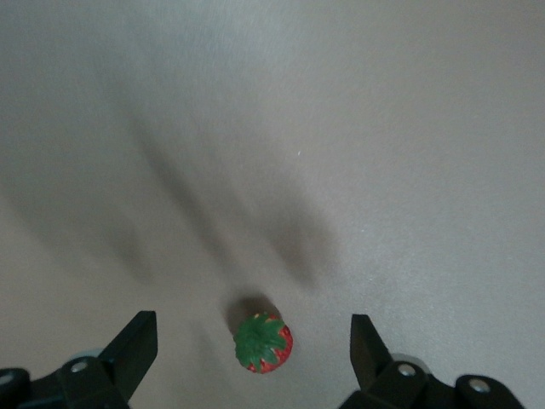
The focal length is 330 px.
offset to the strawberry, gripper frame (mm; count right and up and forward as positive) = +5, -8, +9
